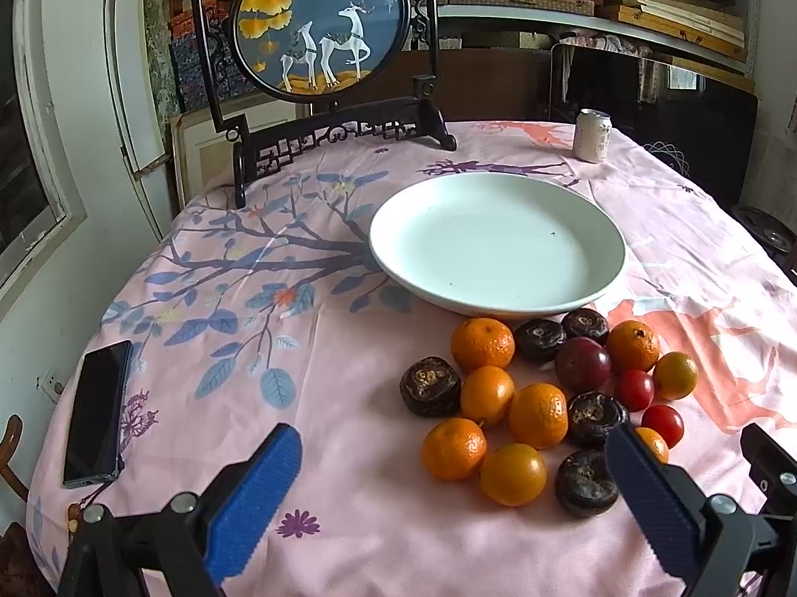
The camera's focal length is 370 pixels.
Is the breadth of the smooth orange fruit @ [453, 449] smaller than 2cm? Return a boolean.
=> false
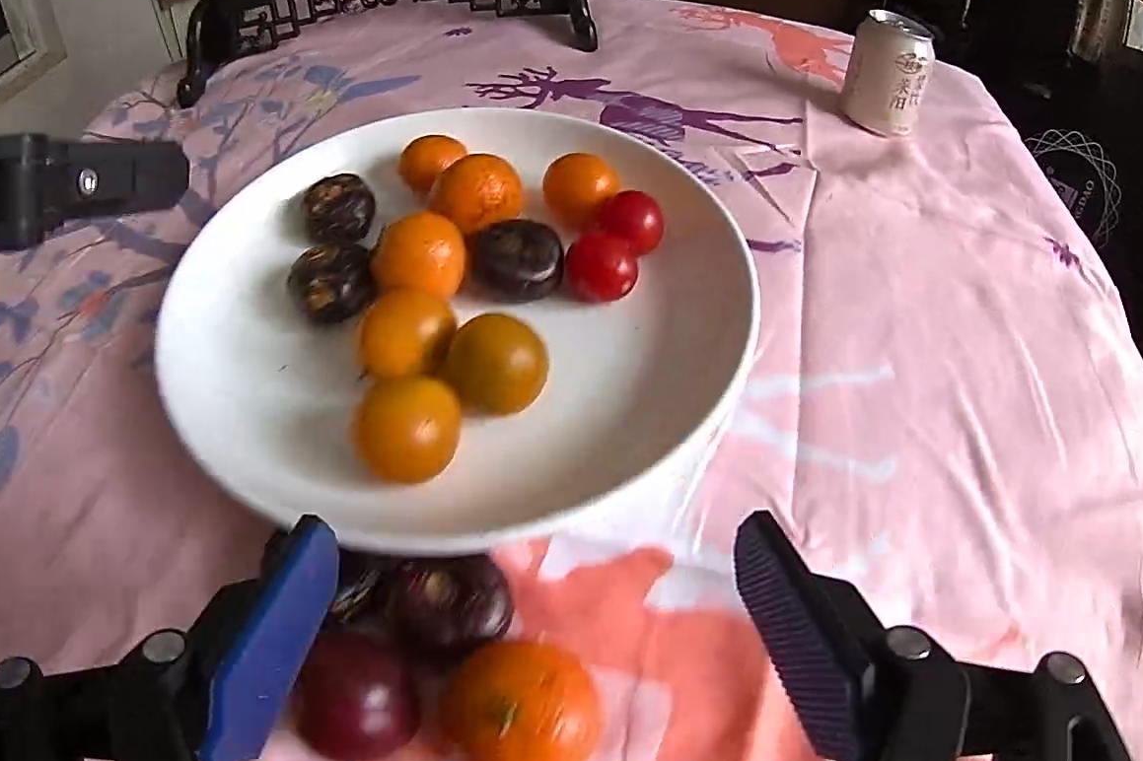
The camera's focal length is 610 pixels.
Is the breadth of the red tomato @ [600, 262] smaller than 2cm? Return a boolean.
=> false
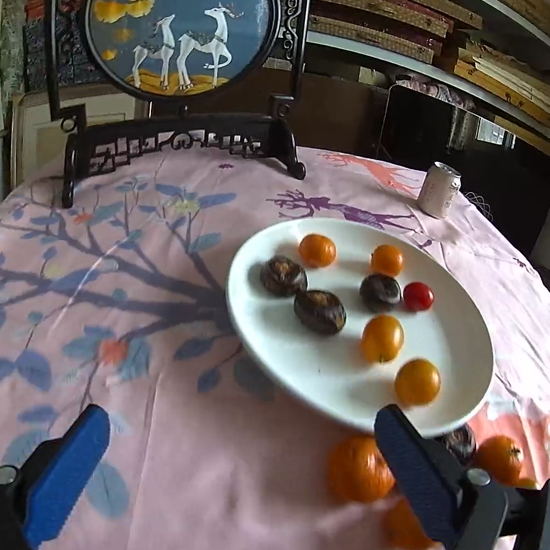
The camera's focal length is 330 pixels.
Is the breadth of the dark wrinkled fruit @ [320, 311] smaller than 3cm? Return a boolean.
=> false
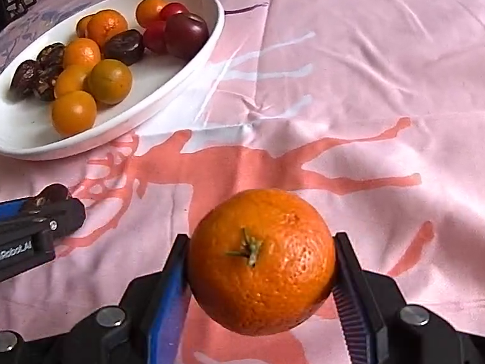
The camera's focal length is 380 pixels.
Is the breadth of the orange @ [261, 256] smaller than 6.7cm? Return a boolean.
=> true
